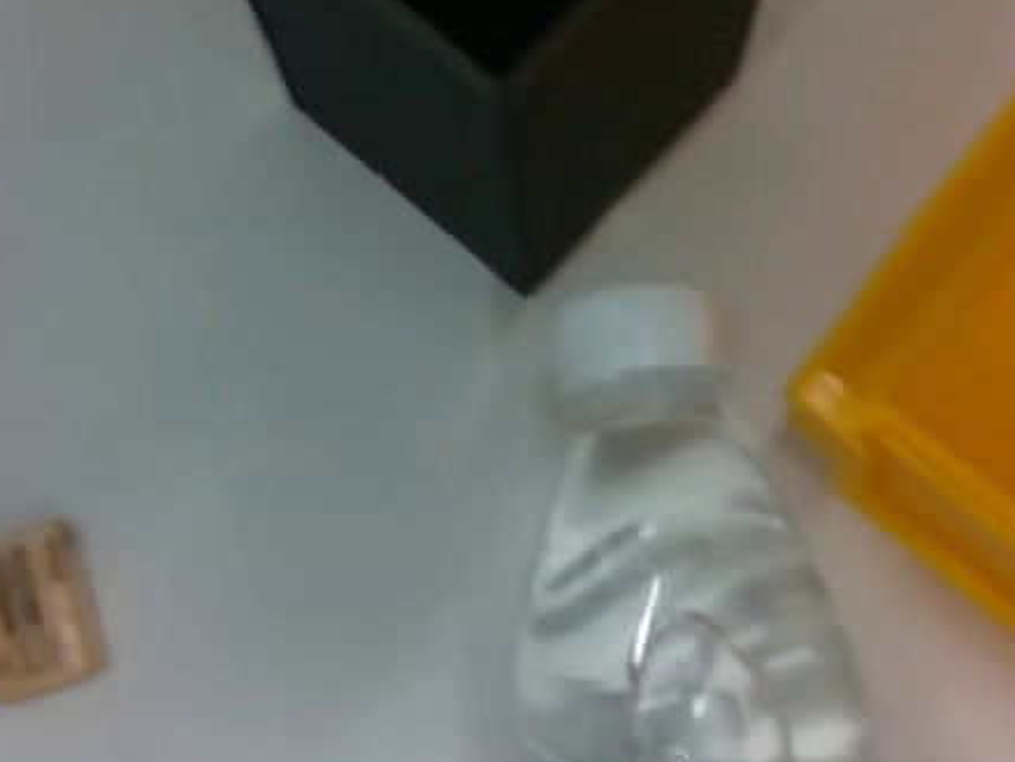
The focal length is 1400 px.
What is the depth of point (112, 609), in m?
0.287
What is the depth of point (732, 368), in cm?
29.0
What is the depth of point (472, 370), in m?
0.295
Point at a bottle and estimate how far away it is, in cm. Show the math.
Location: (690, 705)
Endpoints: (524, 623), (824, 586)
Apparent span = √((824 − 524)² + (623 − 586)²) = 302 px
Actual span ≈ 5.2 cm
Distance = focal length × actual span ÷ apparent span = 1400 × 5.2 ÷ 302 = 24.1 cm
